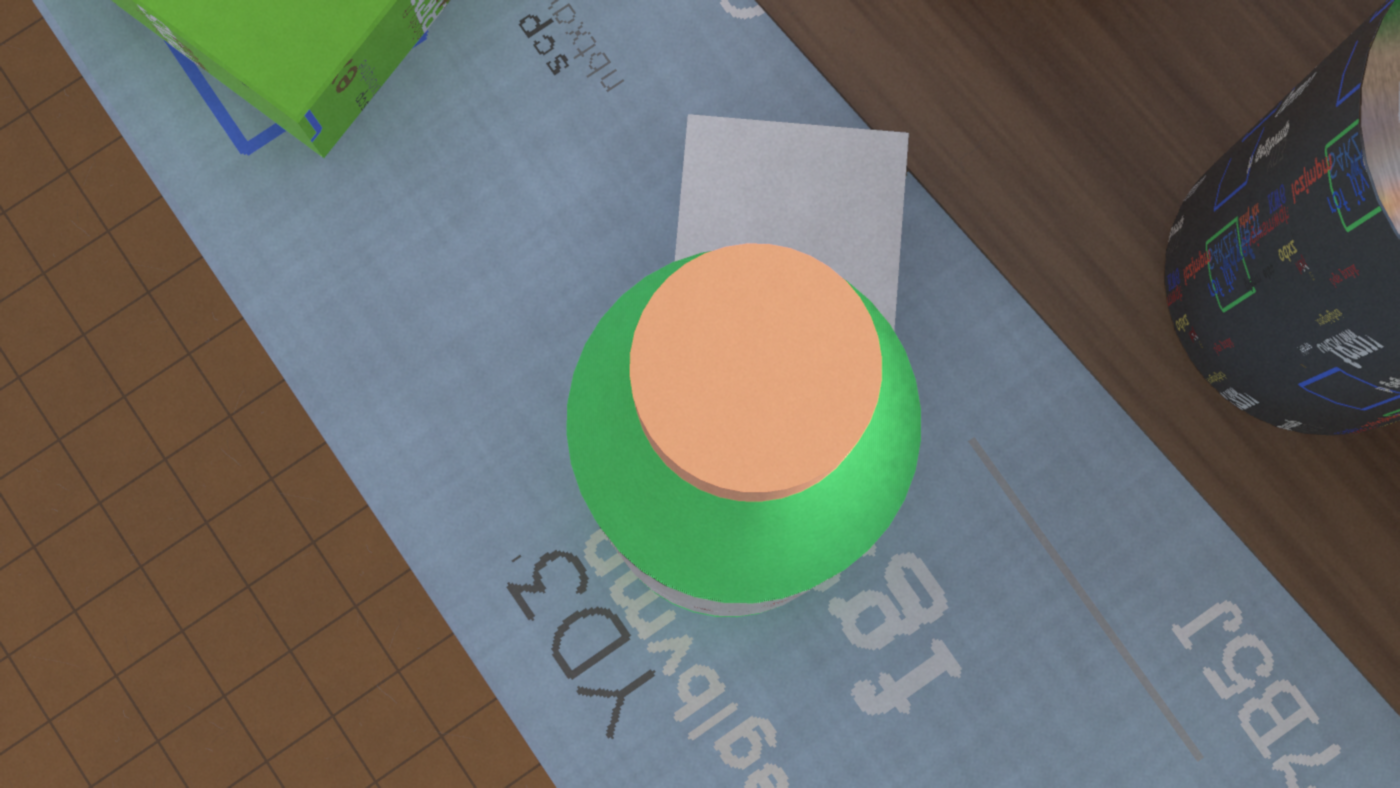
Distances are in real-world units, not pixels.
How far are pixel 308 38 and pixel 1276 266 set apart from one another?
19.3 centimetres

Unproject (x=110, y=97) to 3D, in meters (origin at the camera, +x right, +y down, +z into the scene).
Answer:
(-0.128, -0.064, 0.393)

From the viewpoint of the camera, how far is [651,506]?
0.809 ft

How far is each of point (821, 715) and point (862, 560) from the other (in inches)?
1.30

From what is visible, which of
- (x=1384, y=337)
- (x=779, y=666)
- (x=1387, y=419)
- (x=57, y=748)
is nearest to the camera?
(x=1384, y=337)

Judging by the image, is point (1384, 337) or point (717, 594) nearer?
point (717, 594)

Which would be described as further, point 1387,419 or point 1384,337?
point 1387,419

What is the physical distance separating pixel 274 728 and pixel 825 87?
870mm

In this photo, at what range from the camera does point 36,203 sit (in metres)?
1.210

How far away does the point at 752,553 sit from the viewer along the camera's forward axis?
0.248m

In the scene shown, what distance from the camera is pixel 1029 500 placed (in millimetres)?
381

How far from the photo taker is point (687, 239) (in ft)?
1.195

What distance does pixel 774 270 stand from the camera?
0.713ft

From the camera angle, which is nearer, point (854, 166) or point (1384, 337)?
point (1384, 337)

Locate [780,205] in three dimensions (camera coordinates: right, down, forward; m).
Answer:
(0.016, -0.038, 0.365)

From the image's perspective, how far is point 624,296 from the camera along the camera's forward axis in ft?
0.875

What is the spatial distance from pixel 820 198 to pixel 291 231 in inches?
4.50

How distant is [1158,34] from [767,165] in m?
0.096

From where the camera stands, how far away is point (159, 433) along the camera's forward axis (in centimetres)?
118.8

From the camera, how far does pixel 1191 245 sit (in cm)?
36.1

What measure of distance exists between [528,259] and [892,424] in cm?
15.5

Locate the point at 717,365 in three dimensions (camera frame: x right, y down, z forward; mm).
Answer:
(2, -3, 216)

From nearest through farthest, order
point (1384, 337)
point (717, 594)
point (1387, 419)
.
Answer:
point (717, 594)
point (1384, 337)
point (1387, 419)
